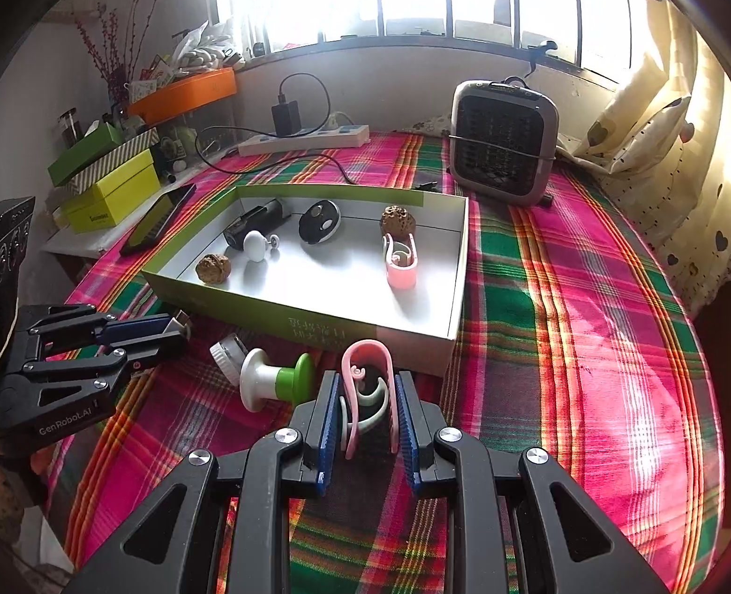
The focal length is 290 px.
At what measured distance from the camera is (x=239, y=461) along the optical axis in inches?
2.68

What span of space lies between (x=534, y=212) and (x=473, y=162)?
87mm

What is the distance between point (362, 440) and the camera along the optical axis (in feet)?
0.428

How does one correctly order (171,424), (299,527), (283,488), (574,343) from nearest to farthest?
(283,488) < (299,527) < (171,424) < (574,343)

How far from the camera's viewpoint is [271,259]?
23.4 cm

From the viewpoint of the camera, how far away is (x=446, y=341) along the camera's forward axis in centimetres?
12.8

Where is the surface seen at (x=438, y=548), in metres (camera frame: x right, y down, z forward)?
(0.033, 0.110, 0.088)

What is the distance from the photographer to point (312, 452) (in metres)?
0.072

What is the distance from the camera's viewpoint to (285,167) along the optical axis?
40.5 cm

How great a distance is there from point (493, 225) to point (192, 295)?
10.36 inches

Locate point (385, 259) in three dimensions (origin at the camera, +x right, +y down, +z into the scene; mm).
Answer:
(15, -28, 219)

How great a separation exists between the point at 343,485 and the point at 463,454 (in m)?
0.075

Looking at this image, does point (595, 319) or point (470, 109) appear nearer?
point (595, 319)

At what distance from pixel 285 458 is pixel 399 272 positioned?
141 millimetres

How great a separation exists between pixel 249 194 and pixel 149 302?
153 mm

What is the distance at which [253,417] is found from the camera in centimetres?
14.0

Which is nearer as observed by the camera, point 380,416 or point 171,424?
point 380,416

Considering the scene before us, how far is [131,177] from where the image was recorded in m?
0.383

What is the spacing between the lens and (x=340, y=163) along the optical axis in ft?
1.272

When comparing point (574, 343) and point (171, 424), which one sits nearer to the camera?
point (171, 424)

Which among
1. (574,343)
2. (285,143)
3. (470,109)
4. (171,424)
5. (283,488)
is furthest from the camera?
(285,143)

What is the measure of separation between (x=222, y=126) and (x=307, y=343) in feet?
2.189

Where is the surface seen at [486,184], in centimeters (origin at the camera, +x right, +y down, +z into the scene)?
(13.3, -12.5, 28.1)
